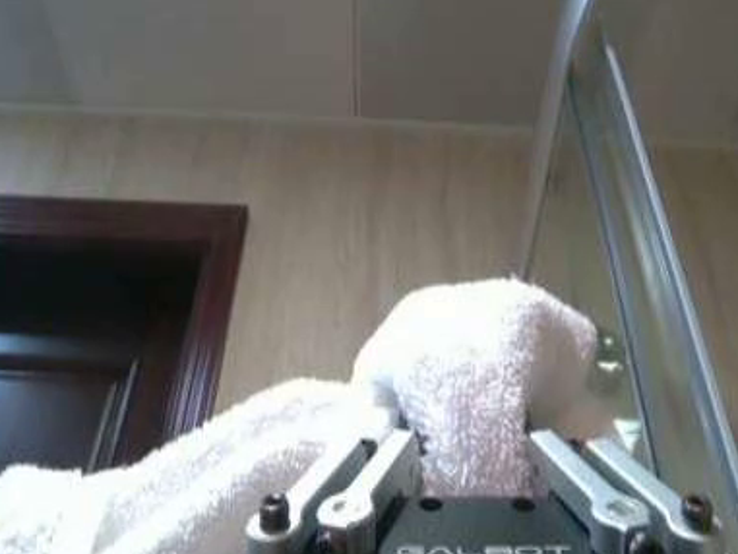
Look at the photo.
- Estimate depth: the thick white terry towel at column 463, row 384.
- 18.8 cm
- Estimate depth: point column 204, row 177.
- 126.5 cm
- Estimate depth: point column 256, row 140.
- 131.6 cm
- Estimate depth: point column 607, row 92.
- 74.8 cm
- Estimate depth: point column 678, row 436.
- 53.0 cm
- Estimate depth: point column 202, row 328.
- 107.9 cm
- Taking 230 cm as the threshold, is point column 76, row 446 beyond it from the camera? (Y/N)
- N
